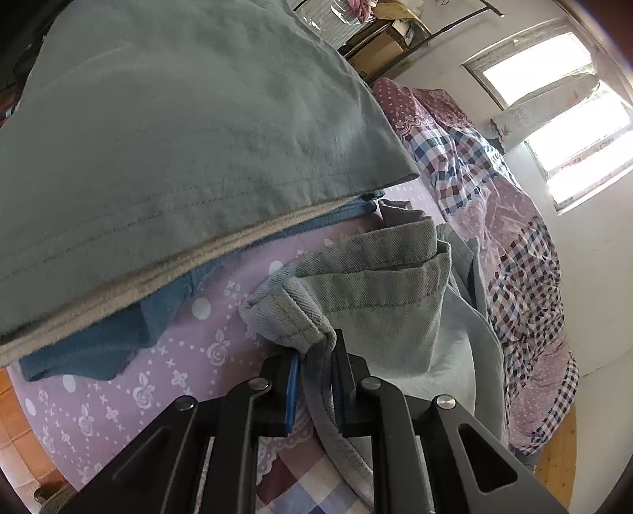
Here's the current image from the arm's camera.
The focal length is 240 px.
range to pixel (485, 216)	58.6 cm
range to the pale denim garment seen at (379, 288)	13.9 cm
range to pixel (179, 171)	6.5 cm
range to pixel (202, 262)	7.6 cm
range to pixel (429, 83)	90.9 cm
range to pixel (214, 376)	9.4 cm
